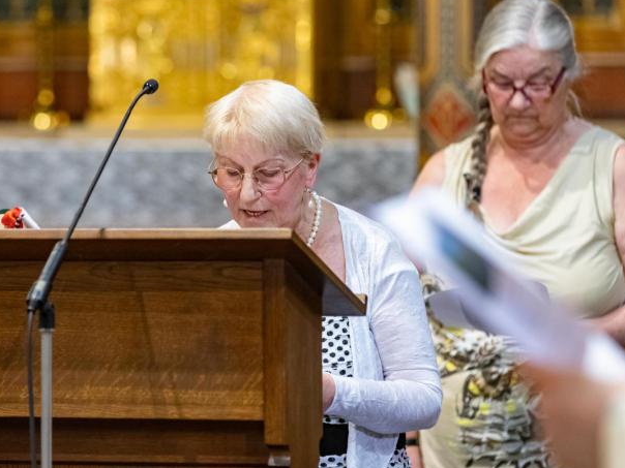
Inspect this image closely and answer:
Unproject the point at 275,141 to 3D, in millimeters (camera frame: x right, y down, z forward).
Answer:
(-71, -181, 5583)

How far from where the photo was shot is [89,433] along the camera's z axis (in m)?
5.03

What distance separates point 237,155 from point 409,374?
1.78 feet

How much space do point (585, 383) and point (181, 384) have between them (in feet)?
6.83

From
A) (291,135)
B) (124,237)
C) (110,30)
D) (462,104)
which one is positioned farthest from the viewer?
(110,30)

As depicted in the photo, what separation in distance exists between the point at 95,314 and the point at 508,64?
1810mm

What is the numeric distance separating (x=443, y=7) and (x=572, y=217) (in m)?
4.03

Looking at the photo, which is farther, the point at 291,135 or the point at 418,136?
the point at 418,136

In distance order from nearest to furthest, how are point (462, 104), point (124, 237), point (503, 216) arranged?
1. point (124, 237)
2. point (503, 216)
3. point (462, 104)

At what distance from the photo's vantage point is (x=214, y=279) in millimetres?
4872

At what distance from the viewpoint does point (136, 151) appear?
10.8 metres

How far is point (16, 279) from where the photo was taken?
5062 mm

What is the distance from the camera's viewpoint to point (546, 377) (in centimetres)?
291

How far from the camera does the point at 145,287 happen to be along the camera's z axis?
492 cm

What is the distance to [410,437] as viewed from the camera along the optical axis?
6954 mm

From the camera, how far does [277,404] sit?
4.78m

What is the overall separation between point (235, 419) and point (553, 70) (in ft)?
6.21

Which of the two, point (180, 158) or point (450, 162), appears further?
point (180, 158)

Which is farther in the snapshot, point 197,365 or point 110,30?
point 110,30

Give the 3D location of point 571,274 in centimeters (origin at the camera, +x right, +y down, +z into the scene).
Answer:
(58, 9, 639)

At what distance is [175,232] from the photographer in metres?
4.70

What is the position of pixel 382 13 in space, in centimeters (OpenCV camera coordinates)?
(29, -92, 1202)

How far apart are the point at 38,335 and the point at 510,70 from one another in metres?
1.79
